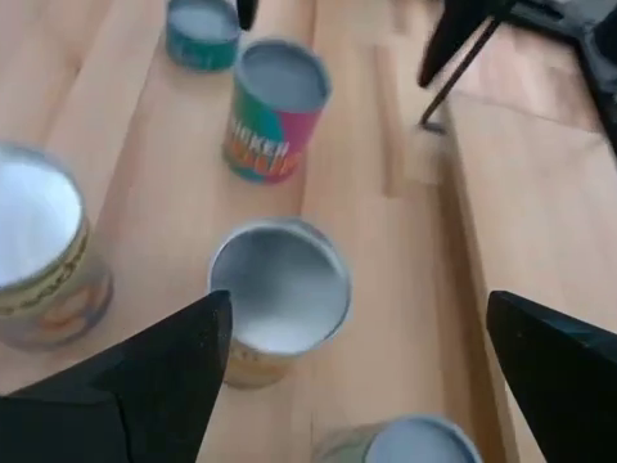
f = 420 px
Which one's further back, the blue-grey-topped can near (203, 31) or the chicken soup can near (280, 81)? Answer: the blue-grey-topped can
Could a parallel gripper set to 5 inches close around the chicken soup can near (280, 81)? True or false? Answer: true
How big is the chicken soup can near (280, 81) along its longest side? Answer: about 4.0 inches
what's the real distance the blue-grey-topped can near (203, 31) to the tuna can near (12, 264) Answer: about 10.3 inches
